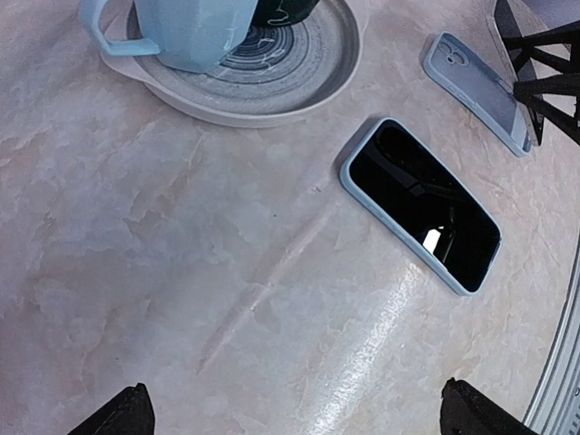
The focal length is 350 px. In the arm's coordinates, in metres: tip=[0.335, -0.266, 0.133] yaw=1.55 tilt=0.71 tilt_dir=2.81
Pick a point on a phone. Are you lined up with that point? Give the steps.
Phone: pixel (393, 174)
Spot straight below the gripper: (244, 355)
Error right in the image ≈ 0.108 m
Error up in the image ≈ 0.122 m
Image right, in the arm's axes = (cos(yaw), sin(yaw)) = (cos(1.55), sin(1.55)) = (0.021, 1.000)
Image up, in the arm's axes = (-sin(yaw), cos(yaw)) = (-1.000, 0.021)
Move = error right × image right + error up × image up = 0.108 × (0.021, 1.000) + 0.122 × (-1.000, 0.021) = (-0.120, 0.111) m
New position = tip + move = (0.335, -0.266) + (-0.120, 0.111) = (0.215, -0.155) m
Distance to move = √((-0.120)² + 0.111²) = 0.163 m
Lined up (within 0.02 m)? 0.163 ≥ 0.02, so no
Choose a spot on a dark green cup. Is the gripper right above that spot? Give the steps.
Dark green cup: pixel (279, 9)
Spot straight below the gripper: (244, 355)
Error right in the image ≈ 0.018 m
Error up in the image ≈ 0.238 m
Image right, in the arm's axes = (cos(yaw), sin(yaw)) = (cos(1.55), sin(1.55)) = (0.021, 1.000)
Image up, in the arm's axes = (-sin(yaw), cos(yaw)) = (-1.000, 0.021)
Move = error right × image right + error up × image up = 0.018 × (0.021, 1.000) + 0.238 × (-1.000, 0.021) = (-0.238, 0.023) m
New position = tip + move = (0.335, -0.266) + (-0.238, 0.023) = (0.097, -0.243) m
Distance to move = √((-0.238)² + 0.023²) = 0.239 m
Lined up (within 0.02 m)? 0.239 ≥ 0.02, so no
